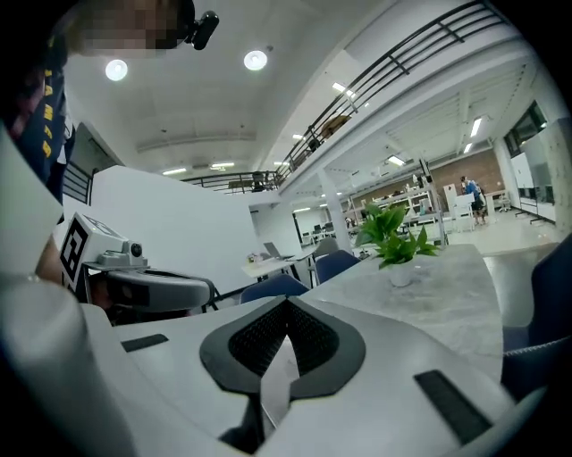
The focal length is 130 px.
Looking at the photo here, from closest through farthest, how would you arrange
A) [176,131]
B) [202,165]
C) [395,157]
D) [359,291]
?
[359,291] < [395,157] < [176,131] < [202,165]

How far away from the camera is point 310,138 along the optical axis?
3539mm

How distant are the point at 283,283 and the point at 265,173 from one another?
18.920 feet

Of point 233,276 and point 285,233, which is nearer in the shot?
point 233,276

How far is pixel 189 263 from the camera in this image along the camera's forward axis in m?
2.267

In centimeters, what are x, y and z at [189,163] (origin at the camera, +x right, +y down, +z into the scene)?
(-520.7, -362.1, 590.5)

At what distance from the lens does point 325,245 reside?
2154 millimetres

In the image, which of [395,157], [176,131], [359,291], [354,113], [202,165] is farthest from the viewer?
[202,165]

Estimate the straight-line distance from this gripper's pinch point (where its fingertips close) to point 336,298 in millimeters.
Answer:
484

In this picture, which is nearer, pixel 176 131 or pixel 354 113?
pixel 354 113

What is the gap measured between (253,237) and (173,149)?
237.46 inches

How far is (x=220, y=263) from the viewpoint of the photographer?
2645 mm

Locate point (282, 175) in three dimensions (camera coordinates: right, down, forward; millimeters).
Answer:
(-127, -2331, 5410)

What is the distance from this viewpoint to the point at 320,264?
2.786 ft

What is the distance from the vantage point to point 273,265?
1472mm

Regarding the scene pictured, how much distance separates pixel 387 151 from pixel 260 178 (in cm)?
478.7

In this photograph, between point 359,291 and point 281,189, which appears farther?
point 281,189

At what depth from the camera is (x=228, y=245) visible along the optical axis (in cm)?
282.6

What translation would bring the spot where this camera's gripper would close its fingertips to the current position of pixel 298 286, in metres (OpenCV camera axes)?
(0.075, 0.258, 0.620)

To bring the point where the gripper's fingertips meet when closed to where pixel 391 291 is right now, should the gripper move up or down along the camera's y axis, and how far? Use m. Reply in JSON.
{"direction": "down", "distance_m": 0.165}

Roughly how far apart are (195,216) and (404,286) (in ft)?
10.530

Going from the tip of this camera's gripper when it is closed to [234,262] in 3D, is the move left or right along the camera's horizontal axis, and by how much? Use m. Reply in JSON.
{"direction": "left", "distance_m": 1.127}

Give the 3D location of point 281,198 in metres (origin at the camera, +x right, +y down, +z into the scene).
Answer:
(-0.203, -1.363, 5.582)

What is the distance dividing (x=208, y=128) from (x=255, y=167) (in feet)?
11.548

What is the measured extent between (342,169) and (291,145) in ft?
13.218

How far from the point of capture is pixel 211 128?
4.646 meters

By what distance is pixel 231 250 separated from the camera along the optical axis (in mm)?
2856
